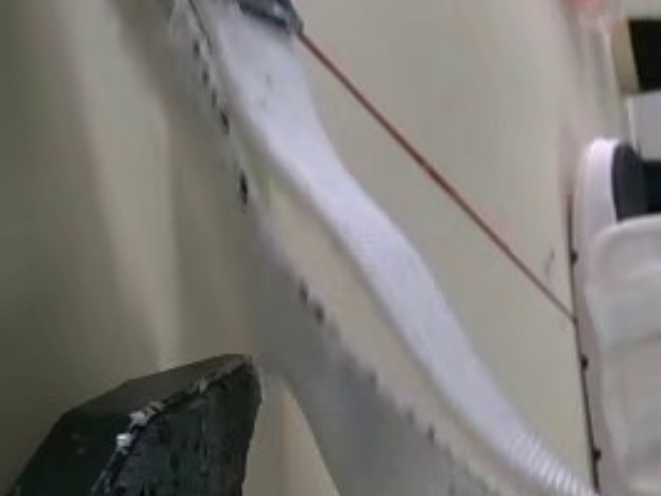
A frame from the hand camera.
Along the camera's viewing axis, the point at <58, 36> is 3.9 in out.
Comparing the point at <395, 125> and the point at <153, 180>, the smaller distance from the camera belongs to the point at <153, 180>.
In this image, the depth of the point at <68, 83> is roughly 3.9 in.
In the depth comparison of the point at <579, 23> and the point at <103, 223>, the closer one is the point at <103, 223>.
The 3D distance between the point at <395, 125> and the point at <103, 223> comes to 3.5 in.
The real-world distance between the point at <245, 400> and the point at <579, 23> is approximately 17.4 in.
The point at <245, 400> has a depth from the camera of 3.8 in.
